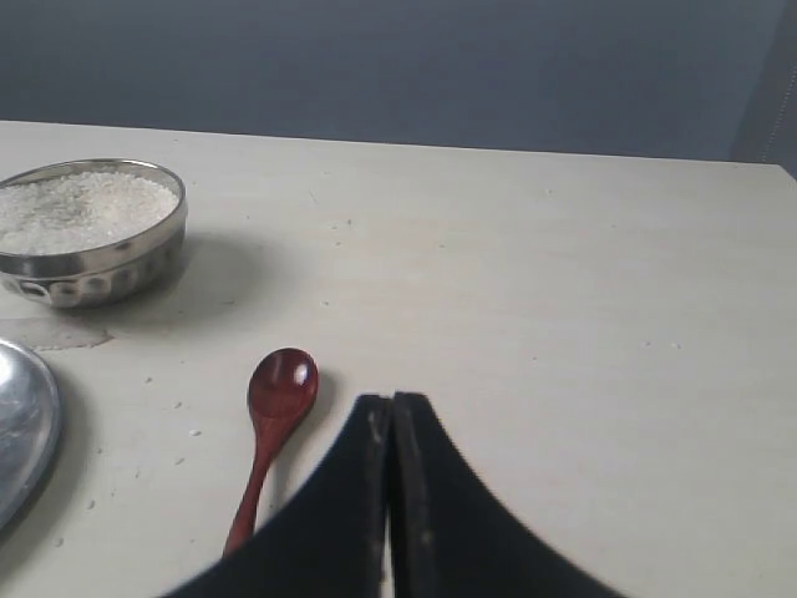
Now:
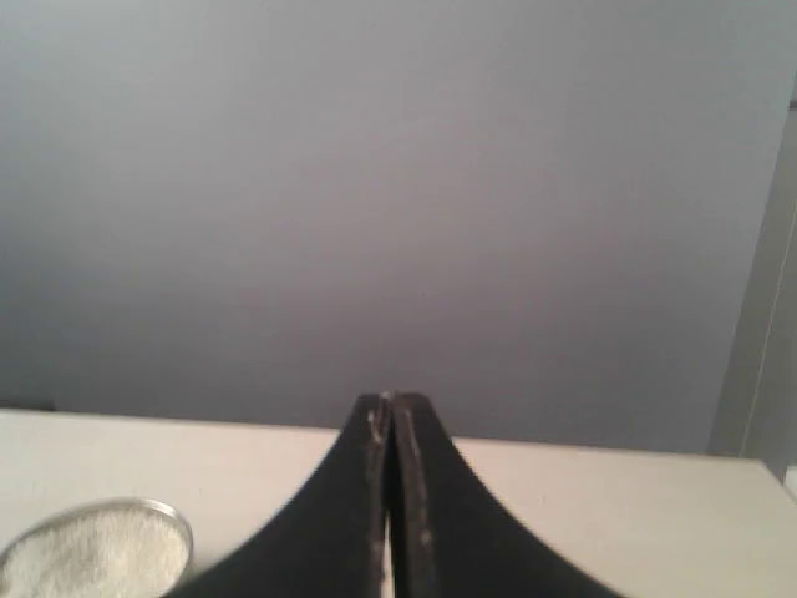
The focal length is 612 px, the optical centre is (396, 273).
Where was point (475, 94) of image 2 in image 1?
out of view
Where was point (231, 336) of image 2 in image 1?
[217, 67]
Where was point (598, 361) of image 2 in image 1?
[614, 95]
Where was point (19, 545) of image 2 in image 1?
[1, 190]
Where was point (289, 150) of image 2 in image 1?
out of view
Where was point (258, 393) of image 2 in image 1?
[252, 133]
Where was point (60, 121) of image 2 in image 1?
out of view
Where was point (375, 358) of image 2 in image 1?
[375, 93]
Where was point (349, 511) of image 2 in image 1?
on the gripper
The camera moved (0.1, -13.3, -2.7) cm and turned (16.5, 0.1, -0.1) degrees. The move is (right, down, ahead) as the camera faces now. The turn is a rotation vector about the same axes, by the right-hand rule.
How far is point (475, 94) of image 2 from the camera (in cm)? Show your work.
In image 1: out of view, so can't triangulate
Depth ≈ 84.7 cm
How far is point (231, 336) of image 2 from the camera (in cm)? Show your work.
In image 1: (217, 67)
Lens distortion: small
Without the rotation = (217, 67) rotated by (-16.5, -0.1, 0.1) degrees = (225, 250)
Shift in y = 250 − 336 = -86 px
Pixels from centre = 250 − 273 = -23 px
Depth = (focal length × move down − pixels from centre × move ahead) / shift = (612 × (-13.3) − (-23) × (-2.7)) / (-86) = (-8139.6 − 62.1) / (-86) = -8201.7 / (-86) = 95.4 cm
